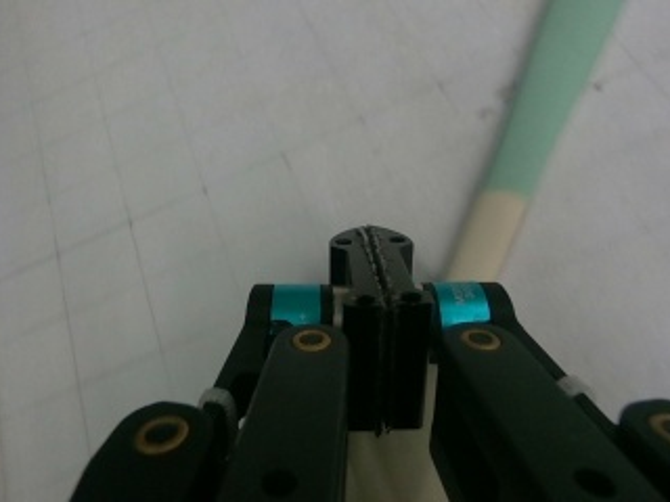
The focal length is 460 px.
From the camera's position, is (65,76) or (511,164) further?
(65,76)

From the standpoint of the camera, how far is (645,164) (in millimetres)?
108

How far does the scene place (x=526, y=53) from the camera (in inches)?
4.84

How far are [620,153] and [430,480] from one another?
8.6 centimetres

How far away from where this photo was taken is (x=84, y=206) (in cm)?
13.0

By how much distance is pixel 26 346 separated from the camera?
119 millimetres

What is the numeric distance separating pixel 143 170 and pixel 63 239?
0.099 feet

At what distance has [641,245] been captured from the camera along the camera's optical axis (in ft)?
0.34

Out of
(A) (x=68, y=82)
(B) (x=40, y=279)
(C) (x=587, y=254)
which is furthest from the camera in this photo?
(A) (x=68, y=82)

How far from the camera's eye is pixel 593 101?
11.5 centimetres

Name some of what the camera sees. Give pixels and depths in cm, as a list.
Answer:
- white gridded mat (139,157): 13.3 cm

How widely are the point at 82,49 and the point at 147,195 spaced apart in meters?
0.07

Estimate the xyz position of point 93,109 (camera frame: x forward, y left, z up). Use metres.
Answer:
(0.142, 0.077, 0.045)

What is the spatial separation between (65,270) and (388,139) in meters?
0.10

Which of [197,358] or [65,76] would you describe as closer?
[197,358]

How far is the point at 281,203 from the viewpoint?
0.393ft

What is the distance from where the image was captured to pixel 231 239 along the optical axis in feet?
0.39

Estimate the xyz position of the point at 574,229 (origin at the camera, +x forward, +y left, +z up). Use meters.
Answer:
(0.106, -0.055, 0.005)
